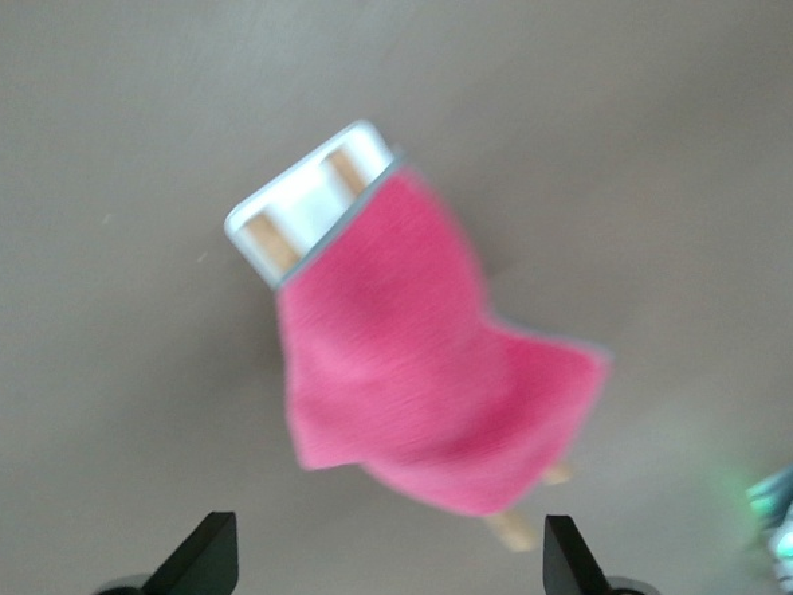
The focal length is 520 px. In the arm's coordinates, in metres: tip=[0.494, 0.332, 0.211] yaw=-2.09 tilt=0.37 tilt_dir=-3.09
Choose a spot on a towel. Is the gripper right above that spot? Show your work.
Towel: pixel (415, 388)
Spot straight below the gripper: (363, 380)
Error right in the image ≈ 0.024 m
Error up in the image ≈ -0.004 m
Image right, in the arm's axes = (cos(yaw), sin(yaw)) = (cos(-2.09), sin(-2.09)) = (-0.496, -0.868)
Image up, in the arm's axes = (-sin(yaw), cos(yaw)) = (0.868, -0.496)
Move = error right × image right + error up × image up = 0.024 × (-0.496, -0.868) + (-0.004) × (0.868, -0.496) = (-0.015, -0.019) m
Target = tip + move = (0.494, 0.332) + (-0.015, -0.019) = (0.479, 0.313) m
Distance to move = √((-0.015)² + (-0.019)²) = 0.024 m
Lined up (within 0.02 m)? 0.024 ≥ 0.02, so no
